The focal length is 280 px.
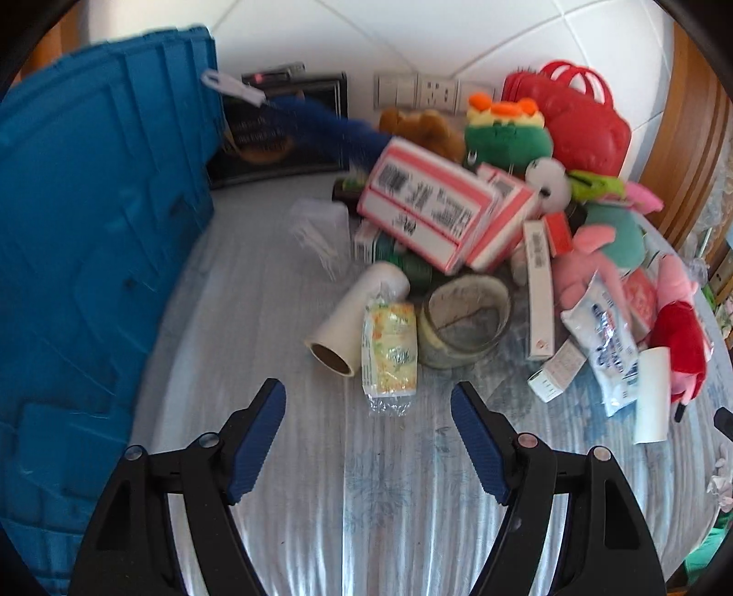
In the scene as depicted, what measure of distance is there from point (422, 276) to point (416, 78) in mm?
433

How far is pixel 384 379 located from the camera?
0.208 meters

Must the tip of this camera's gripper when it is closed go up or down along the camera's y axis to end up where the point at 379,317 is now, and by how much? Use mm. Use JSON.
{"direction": "up", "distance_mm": 29}

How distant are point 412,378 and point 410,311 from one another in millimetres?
54

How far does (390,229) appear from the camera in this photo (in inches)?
10.66

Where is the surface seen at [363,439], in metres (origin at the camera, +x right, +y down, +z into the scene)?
(-0.001, 0.104, 0.210)

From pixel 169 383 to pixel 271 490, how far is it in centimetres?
14.9

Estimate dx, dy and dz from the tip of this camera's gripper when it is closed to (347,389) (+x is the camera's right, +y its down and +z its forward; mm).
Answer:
(-15, 33, 106)

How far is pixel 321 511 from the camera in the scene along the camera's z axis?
0.568 feet

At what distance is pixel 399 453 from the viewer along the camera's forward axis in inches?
7.99

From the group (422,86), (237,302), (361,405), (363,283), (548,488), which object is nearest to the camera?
(548,488)

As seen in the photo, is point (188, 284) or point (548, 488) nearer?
point (548, 488)

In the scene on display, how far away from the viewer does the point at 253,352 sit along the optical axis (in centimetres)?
25.5

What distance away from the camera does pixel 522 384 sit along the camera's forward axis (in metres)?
0.233

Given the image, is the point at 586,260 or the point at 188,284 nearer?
the point at 586,260

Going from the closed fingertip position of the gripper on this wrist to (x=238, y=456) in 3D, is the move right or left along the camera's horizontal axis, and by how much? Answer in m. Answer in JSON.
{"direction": "left", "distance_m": 0.035}

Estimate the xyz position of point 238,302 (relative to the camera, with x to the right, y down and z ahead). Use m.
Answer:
(-0.140, -0.009, 0.290)

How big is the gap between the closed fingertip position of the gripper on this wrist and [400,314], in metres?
0.105

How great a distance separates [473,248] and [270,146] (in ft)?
1.209

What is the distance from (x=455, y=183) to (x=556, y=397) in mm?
227

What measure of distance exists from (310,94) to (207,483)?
46.0 cm

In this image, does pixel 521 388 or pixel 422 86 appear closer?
pixel 521 388

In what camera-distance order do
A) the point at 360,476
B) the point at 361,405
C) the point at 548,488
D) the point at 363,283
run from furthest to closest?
the point at 363,283 → the point at 361,405 → the point at 360,476 → the point at 548,488

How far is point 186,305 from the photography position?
0.288 meters

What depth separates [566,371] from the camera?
0.208 metres

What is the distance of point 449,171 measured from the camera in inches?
8.85

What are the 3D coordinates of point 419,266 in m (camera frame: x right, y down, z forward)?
(0.052, -0.042, 0.264)
